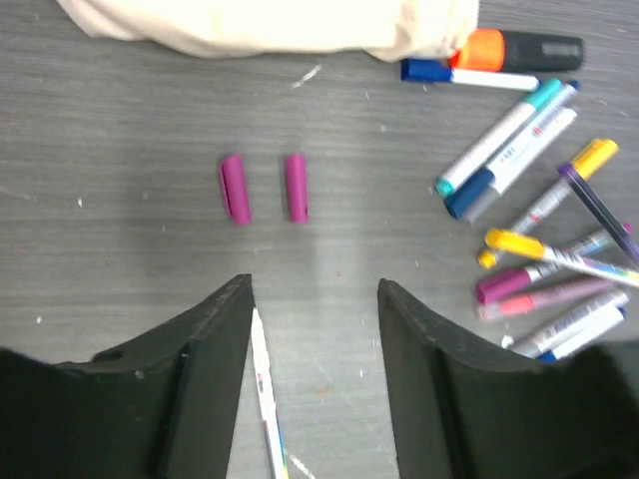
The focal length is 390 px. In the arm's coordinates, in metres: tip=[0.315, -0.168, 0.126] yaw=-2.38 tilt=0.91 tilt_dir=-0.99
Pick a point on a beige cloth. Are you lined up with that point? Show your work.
Beige cloth: pixel (270, 25)
Where the gripper would land, going straight down: (276, 268)
Gap right in the image ~ -0.011 m
Gap up in the image ~ 0.136 m
Image right, in the arm's axes = (cos(yaw), sin(yaw)) = (cos(-2.38), sin(-2.38)) = (-0.724, -0.690)
Image up, in the arm's axes = (-sin(yaw), cos(yaw)) = (0.690, -0.724)
Move = gap right * image right + gap up * image up = -0.011 * (-0.724, -0.690) + 0.136 * (0.690, -0.724) = (0.102, -0.091) m
Target = tip + move = (0.315, -0.168) + (0.102, -0.091) = (0.417, -0.259) m
Length of the move = sqrt(0.102**2 + (-0.091)**2) = 0.137 m
Lined up (within 0.02 m)? 0.137 >= 0.02, so no
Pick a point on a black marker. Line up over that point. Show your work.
Black marker: pixel (529, 49)
Where the gripper would land, going straight down: (276, 268)
Gap right in the image ~ 0.170 m
Gap up in the image ~ 0.154 m
Image right, in the arm's axes = (cos(yaw), sin(yaw)) = (cos(-2.38), sin(-2.38)) = (-0.724, -0.690)
Image up, in the arm's axes = (-sin(yaw), cos(yaw)) = (0.690, -0.724)
Move = gap right * image right + gap up * image up = 0.170 * (-0.724, -0.690) + 0.154 * (0.690, -0.724) = (-0.017, -0.229) m
Target = tip + move = (0.315, -0.168) + (-0.017, -0.229) = (0.298, -0.397) m
Length of the move = sqrt((-0.017)**2 + (-0.229)**2) = 0.230 m
Already lined up (within 0.02 m)? 0.230 >= 0.02, so no
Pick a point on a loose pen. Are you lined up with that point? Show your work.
Loose pen: pixel (265, 389)
Where the gripper would land, going straight down: (276, 268)
Gap right in the image ~ -0.006 m
Gap up in the image ~ -0.080 m
Image right, in the arm's axes = (cos(yaw), sin(yaw)) = (cos(-2.38), sin(-2.38)) = (-0.724, -0.690)
Image up, in the arm's axes = (-sin(yaw), cos(yaw)) = (0.690, -0.724)
Move = gap right * image right + gap up * image up = -0.006 * (-0.724, -0.690) + (-0.080) * (0.690, -0.724) = (-0.051, 0.062) m
Target = tip + move = (0.315, -0.168) + (-0.051, 0.062) = (0.264, -0.106) m
Length of the move = sqrt((-0.051)**2 + 0.062**2) = 0.080 m
Lined up (within 0.02 m)? 0.080 >= 0.02, so no
